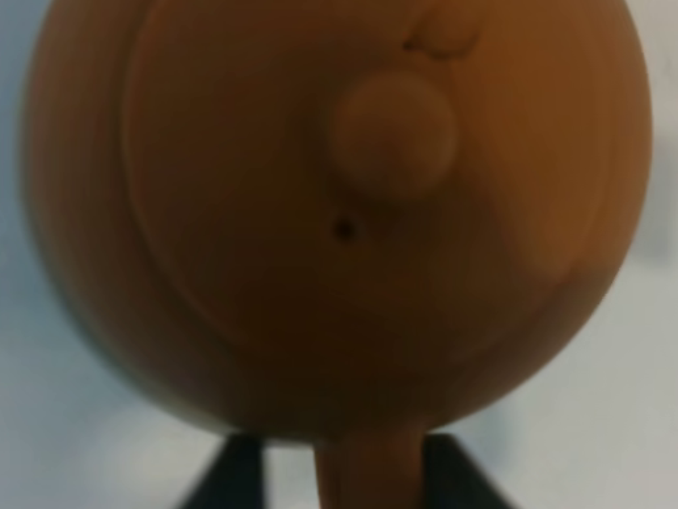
**Question:** Depth of the brown teapot at (345, 184) from the viewer? I need it in mm.
**Answer:** 89 millimetres.

**Question:** The spot at pixel (346, 12) to the spot at pixel (491, 335), how far? I need it in mm.
**Answer:** 41 millimetres.

